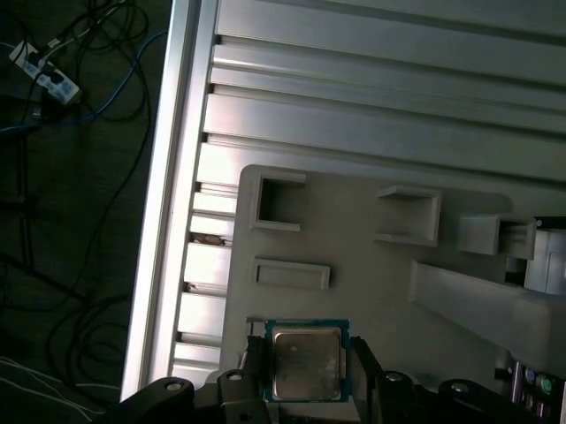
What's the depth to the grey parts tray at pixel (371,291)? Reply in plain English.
Around 273 millimeters.
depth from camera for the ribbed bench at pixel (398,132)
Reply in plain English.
I'd say 283 millimeters.
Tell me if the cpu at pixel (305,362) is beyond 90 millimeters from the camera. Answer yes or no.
yes
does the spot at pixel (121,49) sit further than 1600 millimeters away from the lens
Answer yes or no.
no
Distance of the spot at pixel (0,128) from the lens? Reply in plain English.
I'd say 1041 millimeters.
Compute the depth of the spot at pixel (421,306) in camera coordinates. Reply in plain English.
It's about 274 millimeters away.
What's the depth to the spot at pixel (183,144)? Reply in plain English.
I'd estimate 279 millimeters.
